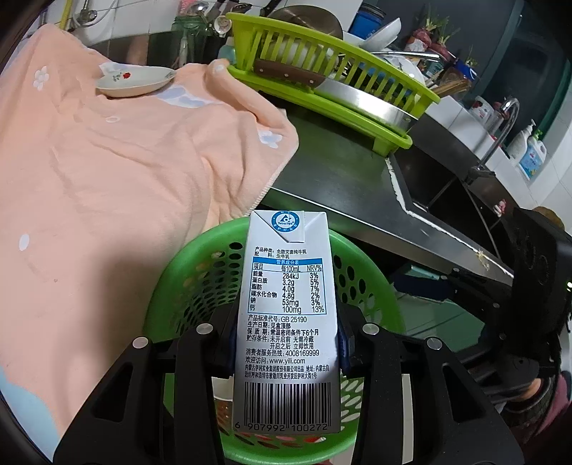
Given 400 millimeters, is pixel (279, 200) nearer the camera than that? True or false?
true

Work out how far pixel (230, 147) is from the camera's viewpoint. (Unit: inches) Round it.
10 inches

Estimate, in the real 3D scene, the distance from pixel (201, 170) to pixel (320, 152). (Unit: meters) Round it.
0.20 meters

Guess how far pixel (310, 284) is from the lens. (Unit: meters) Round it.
0.09 meters

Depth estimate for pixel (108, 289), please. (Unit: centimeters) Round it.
12 centimeters

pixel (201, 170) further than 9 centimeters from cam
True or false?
true

